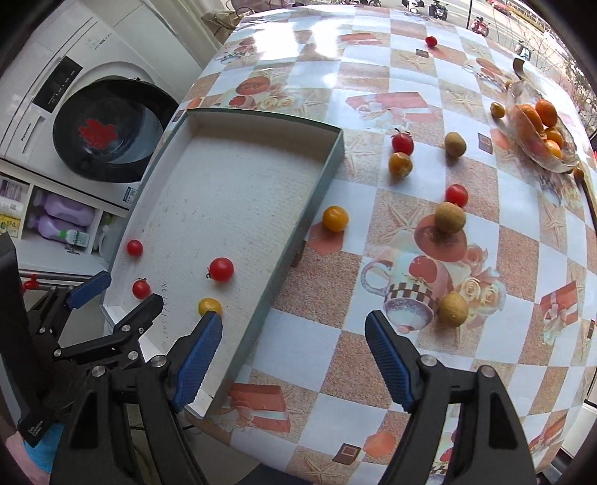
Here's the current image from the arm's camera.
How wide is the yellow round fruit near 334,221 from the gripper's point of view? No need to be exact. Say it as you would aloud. Two centimetres.
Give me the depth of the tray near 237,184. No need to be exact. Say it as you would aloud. Twenty-two centimetres.
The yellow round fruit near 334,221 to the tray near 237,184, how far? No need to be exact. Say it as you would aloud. Eleven centimetres.
